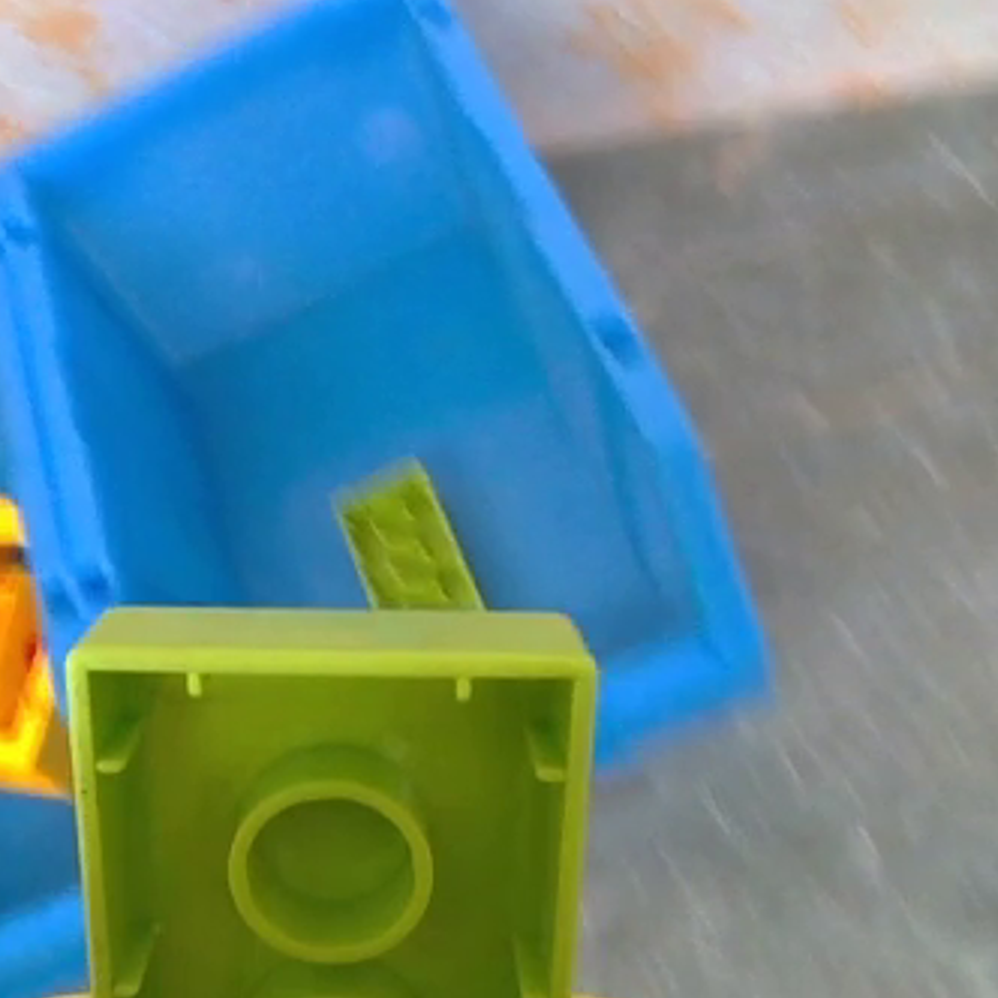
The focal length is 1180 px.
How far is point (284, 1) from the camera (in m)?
0.424
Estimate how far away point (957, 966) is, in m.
0.299
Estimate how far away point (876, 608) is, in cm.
34.2
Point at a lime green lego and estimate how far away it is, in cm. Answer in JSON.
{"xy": [335, 804], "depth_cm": 7.8}
